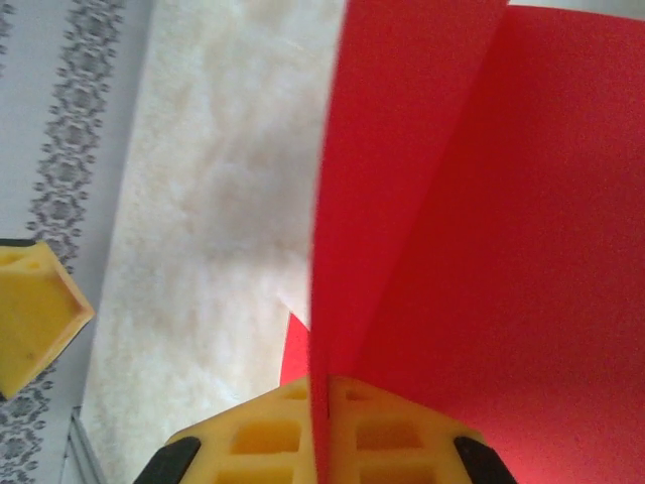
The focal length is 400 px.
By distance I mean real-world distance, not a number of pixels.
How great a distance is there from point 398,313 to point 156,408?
303 millimetres

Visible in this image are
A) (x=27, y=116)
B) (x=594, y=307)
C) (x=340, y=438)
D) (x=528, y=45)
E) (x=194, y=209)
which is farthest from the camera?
(x=27, y=116)

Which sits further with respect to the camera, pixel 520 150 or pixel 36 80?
pixel 36 80

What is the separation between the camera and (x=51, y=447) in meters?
0.605

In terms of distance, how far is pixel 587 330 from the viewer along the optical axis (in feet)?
0.351

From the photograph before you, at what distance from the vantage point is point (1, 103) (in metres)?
0.561

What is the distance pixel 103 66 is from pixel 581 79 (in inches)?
28.39

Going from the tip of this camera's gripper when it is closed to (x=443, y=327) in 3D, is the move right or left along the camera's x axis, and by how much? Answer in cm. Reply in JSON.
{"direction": "right", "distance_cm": 4.0}

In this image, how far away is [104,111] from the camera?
2.103ft

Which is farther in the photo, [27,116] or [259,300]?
[27,116]

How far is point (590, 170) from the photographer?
113 millimetres

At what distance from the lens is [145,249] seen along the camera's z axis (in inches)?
17.86

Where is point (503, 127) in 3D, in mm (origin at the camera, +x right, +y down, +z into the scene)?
(60, -39, 131)

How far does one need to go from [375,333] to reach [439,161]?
0.208ft

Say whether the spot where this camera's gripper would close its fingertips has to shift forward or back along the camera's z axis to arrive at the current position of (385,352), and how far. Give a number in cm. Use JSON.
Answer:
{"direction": "forward", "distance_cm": 4.6}

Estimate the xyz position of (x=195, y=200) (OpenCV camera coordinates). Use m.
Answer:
(-0.115, -0.042, 0.358)

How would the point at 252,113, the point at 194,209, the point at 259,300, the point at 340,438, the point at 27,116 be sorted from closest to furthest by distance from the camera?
the point at 340,438 → the point at 259,300 → the point at 252,113 → the point at 194,209 → the point at 27,116

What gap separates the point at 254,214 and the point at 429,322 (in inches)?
6.54

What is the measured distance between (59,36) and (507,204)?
0.733 m

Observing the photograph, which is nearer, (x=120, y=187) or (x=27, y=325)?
(x=27, y=325)

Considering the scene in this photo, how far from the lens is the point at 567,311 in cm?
11.1

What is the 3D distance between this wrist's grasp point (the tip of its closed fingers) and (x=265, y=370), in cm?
14.8

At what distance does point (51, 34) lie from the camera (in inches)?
23.49

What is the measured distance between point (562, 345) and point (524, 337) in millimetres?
10

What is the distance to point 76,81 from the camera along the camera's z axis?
0.617 metres

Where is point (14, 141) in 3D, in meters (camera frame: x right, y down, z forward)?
(-0.448, -0.152, 0.571)

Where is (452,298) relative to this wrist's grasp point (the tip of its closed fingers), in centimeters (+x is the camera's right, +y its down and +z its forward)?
(4.2, -1.8, 3.9)
